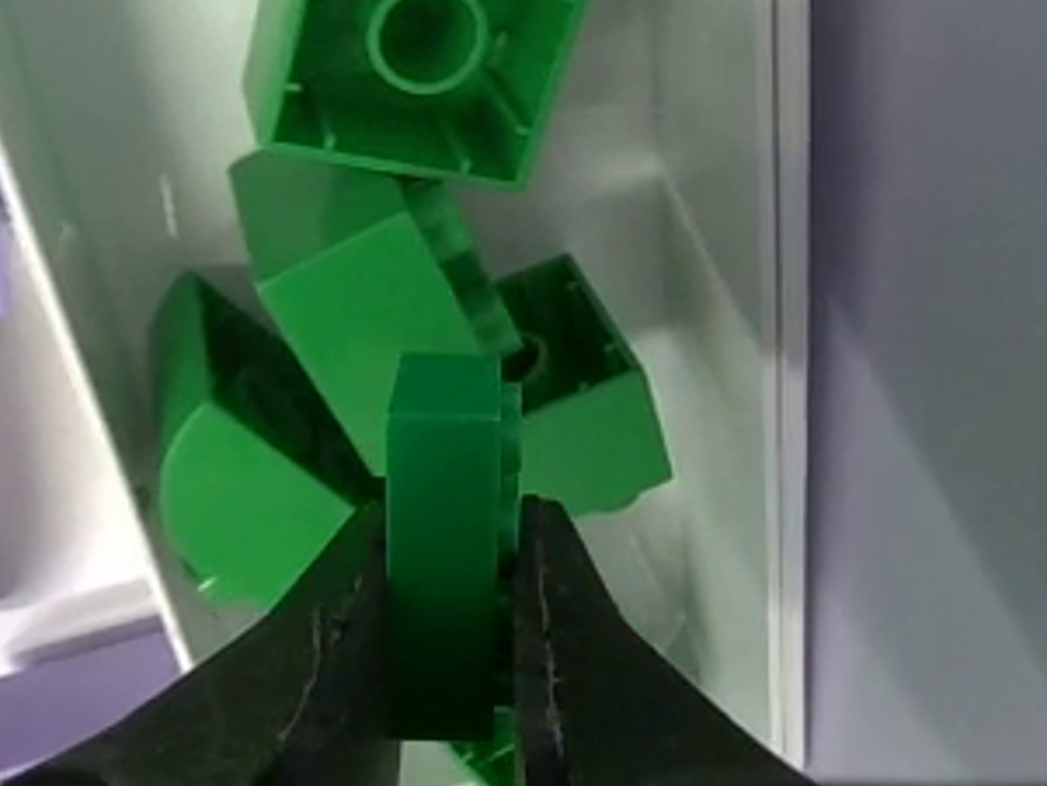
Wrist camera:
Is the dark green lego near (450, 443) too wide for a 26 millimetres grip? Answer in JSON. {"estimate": false}
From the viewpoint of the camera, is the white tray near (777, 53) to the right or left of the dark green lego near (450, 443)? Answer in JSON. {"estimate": "right"}
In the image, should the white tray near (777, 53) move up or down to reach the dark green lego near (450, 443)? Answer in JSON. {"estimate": "down"}
